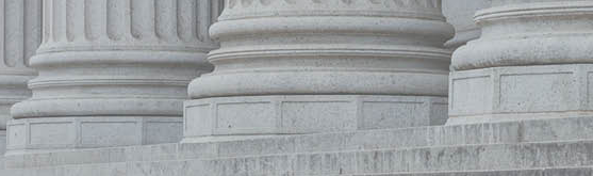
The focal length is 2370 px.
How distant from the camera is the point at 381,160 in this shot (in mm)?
18718

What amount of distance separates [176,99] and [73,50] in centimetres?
146

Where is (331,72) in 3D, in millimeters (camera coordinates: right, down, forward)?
(371, -169, 25084)

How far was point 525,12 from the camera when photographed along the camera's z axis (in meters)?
19.9

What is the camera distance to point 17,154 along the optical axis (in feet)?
103

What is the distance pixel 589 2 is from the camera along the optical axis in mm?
19535

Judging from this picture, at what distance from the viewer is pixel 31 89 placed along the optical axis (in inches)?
1285

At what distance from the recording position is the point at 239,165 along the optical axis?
21943 millimetres

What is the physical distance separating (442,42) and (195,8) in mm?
5696

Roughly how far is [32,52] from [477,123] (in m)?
17.1

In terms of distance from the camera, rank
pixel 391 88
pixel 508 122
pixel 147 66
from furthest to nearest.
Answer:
pixel 147 66, pixel 391 88, pixel 508 122

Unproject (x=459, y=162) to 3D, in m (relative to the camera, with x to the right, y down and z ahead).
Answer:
(1.21, 0.55, 17.60)

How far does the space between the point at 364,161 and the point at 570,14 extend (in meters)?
2.14

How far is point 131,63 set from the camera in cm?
3050

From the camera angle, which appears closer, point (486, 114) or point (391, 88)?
point (486, 114)

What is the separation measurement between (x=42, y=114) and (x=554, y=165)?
603 inches

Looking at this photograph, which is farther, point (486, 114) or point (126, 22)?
point (126, 22)

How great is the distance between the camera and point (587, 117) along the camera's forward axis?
17.2 metres

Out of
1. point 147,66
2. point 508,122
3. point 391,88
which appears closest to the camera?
point 508,122

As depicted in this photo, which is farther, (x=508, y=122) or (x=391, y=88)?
(x=391, y=88)

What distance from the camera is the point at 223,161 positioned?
2232cm

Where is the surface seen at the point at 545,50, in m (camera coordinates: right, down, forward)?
(2.05, -0.31, 19.49)

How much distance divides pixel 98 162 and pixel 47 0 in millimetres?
4872
